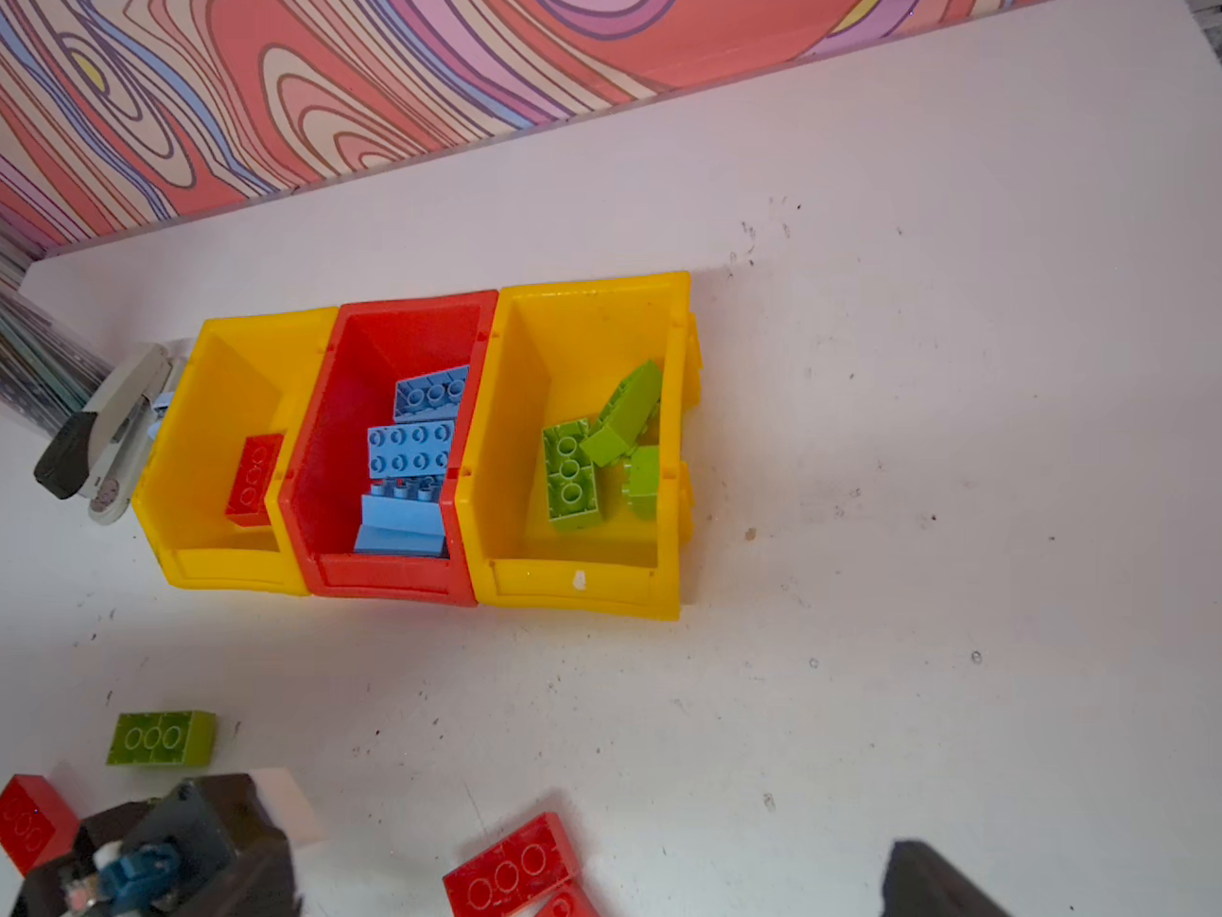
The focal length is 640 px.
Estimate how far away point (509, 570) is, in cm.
36.1
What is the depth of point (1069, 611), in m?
0.318
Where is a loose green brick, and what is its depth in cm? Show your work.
Position in the image: (161, 737)
Edge pixels: (112, 740), (216, 740)
Apparent span = 216 - 112 = 104 px
Real span ≈ 7.2 cm
Depth = focal length * real span / apparent span = 640 * 7.2 / 104 = 44.3 cm
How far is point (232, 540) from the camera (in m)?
0.487
